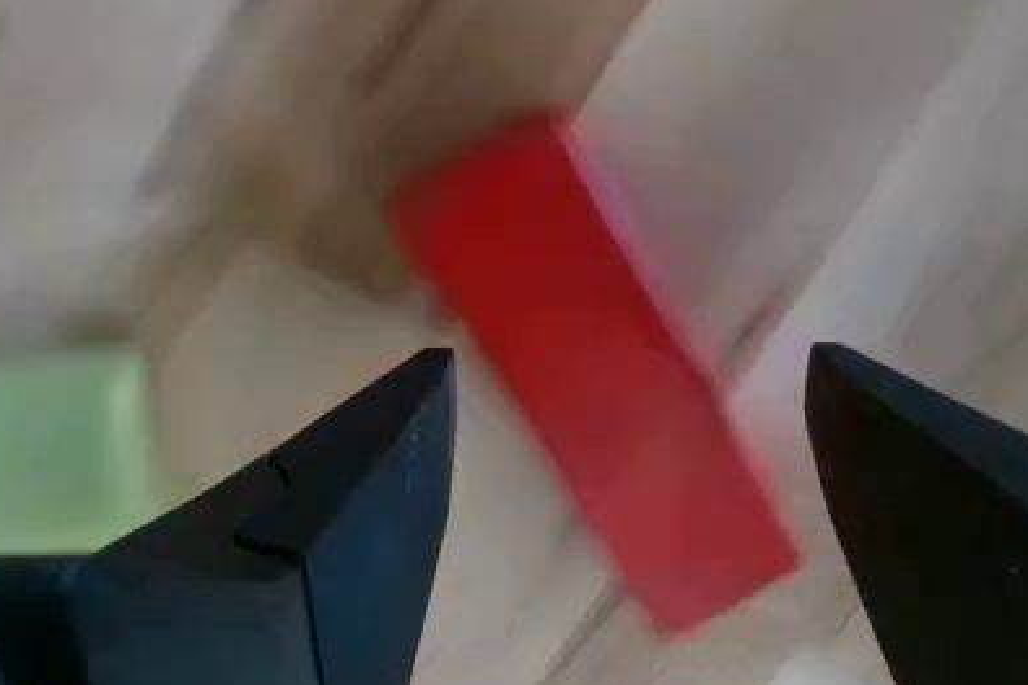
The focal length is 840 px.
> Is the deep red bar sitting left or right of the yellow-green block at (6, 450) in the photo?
right
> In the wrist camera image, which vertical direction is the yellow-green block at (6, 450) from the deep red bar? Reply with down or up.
down
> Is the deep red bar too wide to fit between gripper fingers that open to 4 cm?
no
